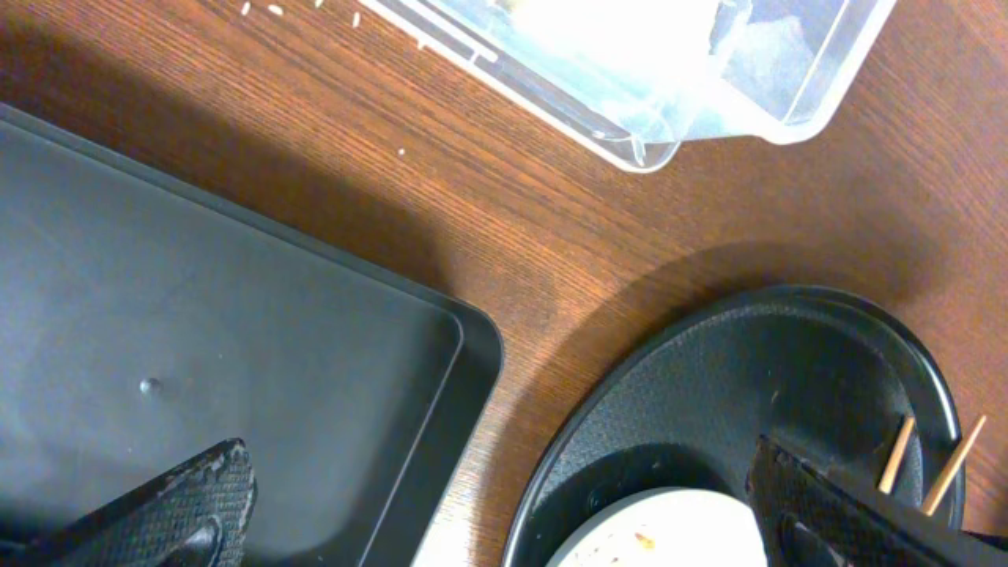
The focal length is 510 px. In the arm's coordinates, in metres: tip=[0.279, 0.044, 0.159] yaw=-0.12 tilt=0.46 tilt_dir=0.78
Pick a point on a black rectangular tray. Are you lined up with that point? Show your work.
Black rectangular tray: at (191, 317)
Spot straight below the gripper: (405, 317)
Gap right in the image ≈ -0.095 m
Gap up in the image ≈ 0.005 m
Image right, in the arm's axes = (cos(yaw), sin(yaw)) = (cos(-0.12), sin(-0.12)) = (0.993, -0.120)
Image up, in the arm's axes = (-sin(yaw), cos(yaw)) = (0.120, 0.993)
Move = gap right · image right + gap up · image up = -0.095 · (0.993, -0.120) + 0.005 · (0.120, 0.993) = (-0.094, 0.016) m
New position = tip + move = (0.279, 0.044) + (-0.094, 0.016) = (0.185, 0.060) m
Distance to move = √((-0.094)² + 0.016²) = 0.095 m
Lined up (within 0.02 m)? 0.095 ≥ 0.02, so no
